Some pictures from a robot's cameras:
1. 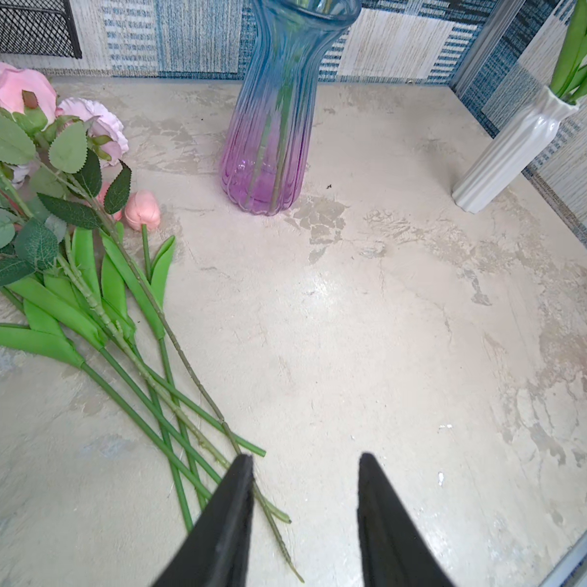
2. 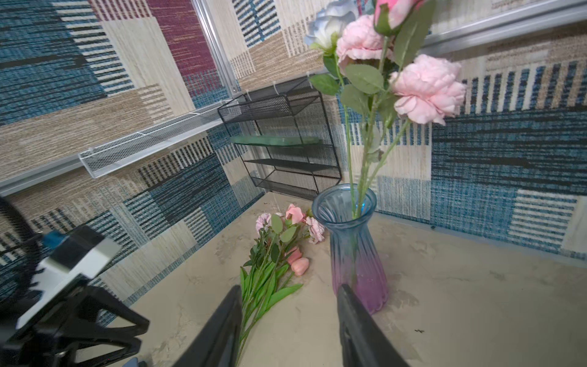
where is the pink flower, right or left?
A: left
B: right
B: right
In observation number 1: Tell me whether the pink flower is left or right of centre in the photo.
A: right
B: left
B: left
